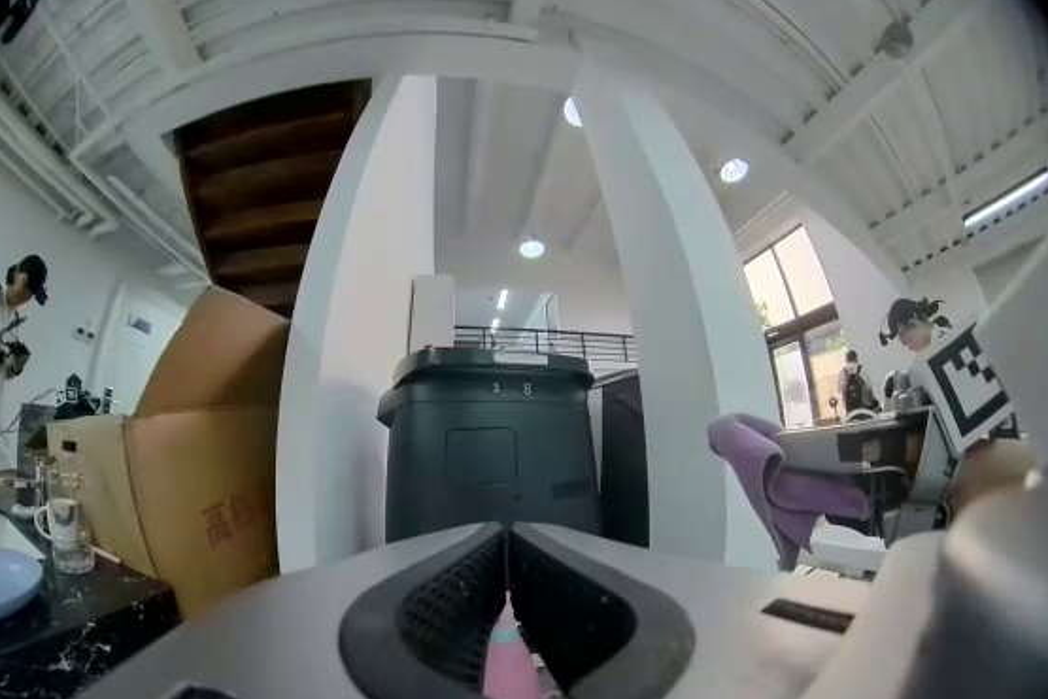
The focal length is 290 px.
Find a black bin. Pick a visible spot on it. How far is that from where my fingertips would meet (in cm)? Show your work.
Where the fingertips would meet: pixel (524, 518), depth ≈ 11.0 cm
Black bin: pixel (490, 431), depth ≈ 61.6 cm
Ahead = object depth - fingertip depth = 61.6 - 11.0 = 50.6 cm
Right of the fingertips ≈ -4.1 cm
Down from the fingertips ≈ 4.4 cm
Distance = √(ahead² + right² + down²) = √(50.6² + (-4.1)² + 4.4²) = 51.0 cm
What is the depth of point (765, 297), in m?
3.950
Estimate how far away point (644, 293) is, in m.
0.658
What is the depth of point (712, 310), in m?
0.486
